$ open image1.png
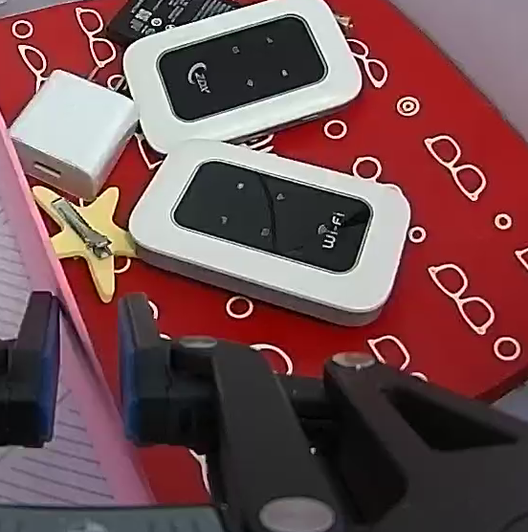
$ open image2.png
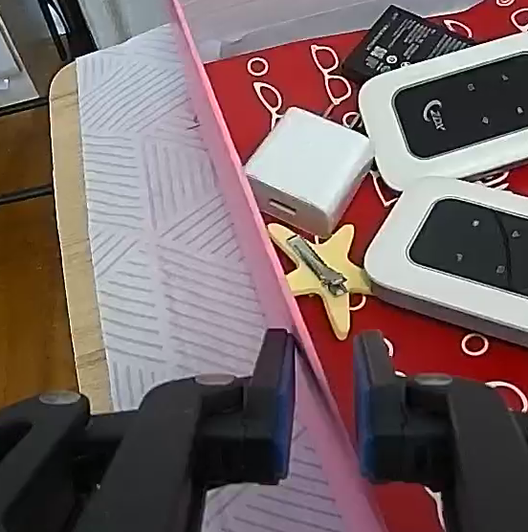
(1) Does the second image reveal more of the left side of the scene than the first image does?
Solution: yes
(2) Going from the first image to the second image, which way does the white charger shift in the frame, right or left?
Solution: right
